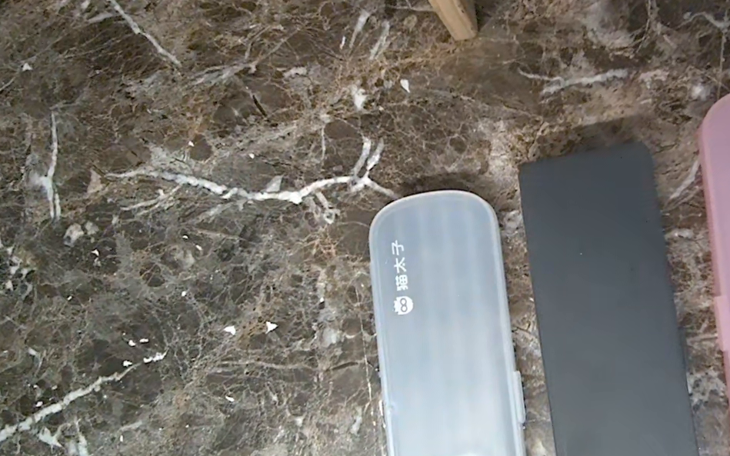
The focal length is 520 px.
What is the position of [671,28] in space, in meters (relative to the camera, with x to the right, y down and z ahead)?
(0.168, -0.103, 0.254)

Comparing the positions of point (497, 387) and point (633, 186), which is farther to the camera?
point (497, 387)

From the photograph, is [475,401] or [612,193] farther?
[475,401]

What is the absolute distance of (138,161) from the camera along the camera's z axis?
39.6 cm

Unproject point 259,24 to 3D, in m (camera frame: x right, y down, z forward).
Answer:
(-0.064, -0.125, 0.362)

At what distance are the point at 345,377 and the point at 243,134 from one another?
161mm

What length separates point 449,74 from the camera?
0.306 meters

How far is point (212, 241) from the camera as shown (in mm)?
369

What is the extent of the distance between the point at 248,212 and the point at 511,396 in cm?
19.7

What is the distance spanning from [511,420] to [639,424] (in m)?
0.066

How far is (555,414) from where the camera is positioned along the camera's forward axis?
0.253m

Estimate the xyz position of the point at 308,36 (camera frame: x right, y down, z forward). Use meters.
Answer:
(-0.032, -0.114, 0.346)

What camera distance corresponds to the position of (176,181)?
38.2cm

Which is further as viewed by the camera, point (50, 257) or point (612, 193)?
point (50, 257)

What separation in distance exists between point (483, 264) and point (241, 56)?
209 mm

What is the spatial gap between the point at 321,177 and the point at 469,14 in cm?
12.9

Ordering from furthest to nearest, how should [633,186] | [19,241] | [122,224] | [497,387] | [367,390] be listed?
1. [19,241]
2. [122,224]
3. [367,390]
4. [497,387]
5. [633,186]

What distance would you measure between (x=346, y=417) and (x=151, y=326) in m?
0.148

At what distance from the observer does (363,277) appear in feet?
1.063

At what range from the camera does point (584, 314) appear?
0.249 m

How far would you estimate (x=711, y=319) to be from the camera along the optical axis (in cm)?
24.0

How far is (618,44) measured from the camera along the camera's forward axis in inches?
10.45

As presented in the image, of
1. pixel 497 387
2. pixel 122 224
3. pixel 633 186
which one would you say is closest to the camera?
pixel 633 186
